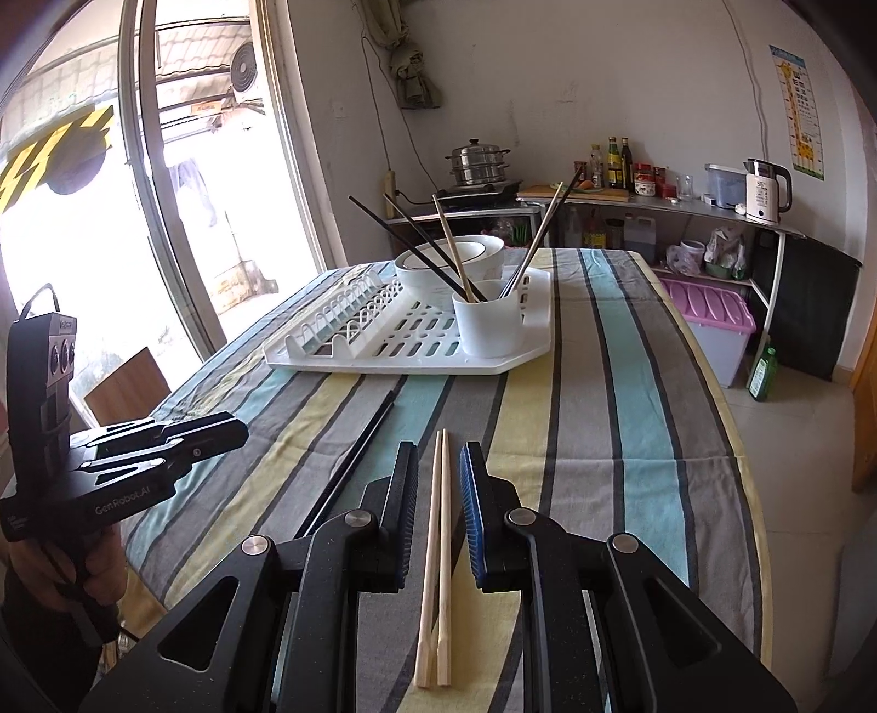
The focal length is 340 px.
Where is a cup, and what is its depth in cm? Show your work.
Pixel: (491, 328)
Opposite edges: (458, 325), (521, 313)
Apparent size = sqrt((521 - 458)^2 + (325 - 313)^2) = 64 px
True size ≈ 6.3 cm
Distance from the camera = focal length * true size / apparent size = 340 * 6.3 / 64 = 33.5 cm
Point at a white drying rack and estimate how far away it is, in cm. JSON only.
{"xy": [370, 328], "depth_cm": 43.4}
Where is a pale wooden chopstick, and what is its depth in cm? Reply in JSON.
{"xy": [425, 642], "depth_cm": 14.1}
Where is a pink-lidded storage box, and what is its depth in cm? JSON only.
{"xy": [719, 320], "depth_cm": 93.8}
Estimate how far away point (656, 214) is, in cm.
119.8
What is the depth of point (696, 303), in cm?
106.1
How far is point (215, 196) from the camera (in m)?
2.15
